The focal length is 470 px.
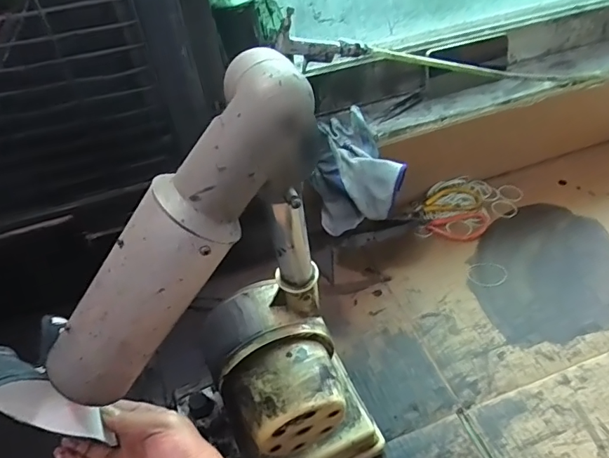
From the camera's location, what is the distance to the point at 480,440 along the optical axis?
0.56 metres

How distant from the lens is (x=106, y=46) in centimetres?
51.0

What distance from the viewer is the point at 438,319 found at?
681 millimetres

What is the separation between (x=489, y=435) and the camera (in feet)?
1.85

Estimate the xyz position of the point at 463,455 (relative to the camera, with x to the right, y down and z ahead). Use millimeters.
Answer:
(185, 263, 551)

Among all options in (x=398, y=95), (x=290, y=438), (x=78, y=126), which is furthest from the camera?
(x=398, y=95)

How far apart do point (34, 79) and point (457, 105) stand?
24.42 inches

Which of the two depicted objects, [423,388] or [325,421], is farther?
[423,388]

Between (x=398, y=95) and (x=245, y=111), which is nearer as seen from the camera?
(x=245, y=111)

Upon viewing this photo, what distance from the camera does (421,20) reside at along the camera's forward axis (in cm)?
80.9

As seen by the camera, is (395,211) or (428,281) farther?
(395,211)

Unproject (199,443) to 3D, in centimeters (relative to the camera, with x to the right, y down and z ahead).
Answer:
(-8.7, 17.7, 39.2)

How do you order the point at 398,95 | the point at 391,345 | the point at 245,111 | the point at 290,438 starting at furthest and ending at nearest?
the point at 398,95, the point at 391,345, the point at 290,438, the point at 245,111

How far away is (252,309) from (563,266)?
0.52 m

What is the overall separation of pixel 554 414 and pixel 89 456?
515 millimetres

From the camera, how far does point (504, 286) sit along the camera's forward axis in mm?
715

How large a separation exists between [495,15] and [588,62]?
21.8cm

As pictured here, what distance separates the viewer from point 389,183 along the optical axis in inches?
24.25

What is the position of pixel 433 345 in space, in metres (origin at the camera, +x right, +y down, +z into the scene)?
(0.178, 0.160, 0.654)

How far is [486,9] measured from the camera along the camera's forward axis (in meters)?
0.84

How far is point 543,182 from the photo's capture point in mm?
879

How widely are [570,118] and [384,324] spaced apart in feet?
1.68

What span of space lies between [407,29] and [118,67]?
1.601ft
